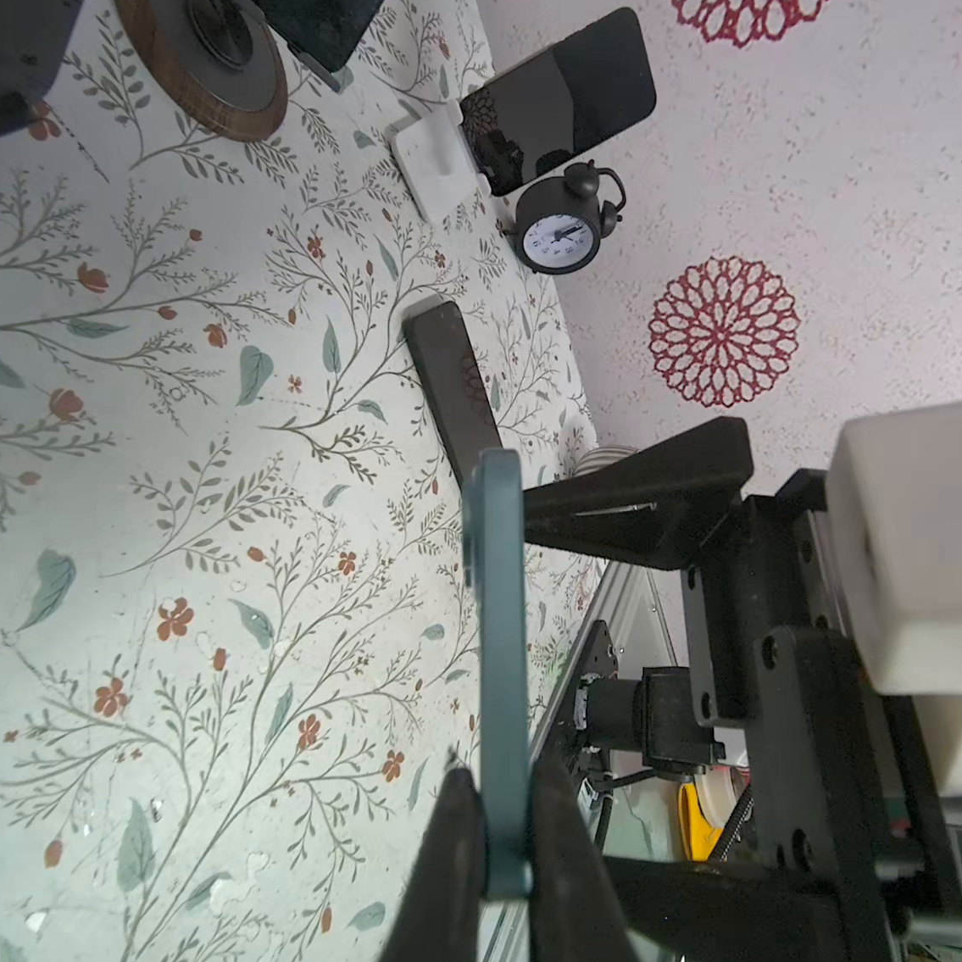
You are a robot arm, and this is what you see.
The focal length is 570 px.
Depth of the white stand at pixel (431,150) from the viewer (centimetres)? Approximately 46.4 cm.
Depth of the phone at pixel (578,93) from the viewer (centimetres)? Approximately 43.7 cm.
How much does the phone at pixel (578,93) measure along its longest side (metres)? Approximately 0.147 m.
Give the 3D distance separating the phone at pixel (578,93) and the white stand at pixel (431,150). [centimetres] Approximately 12.3 cm.
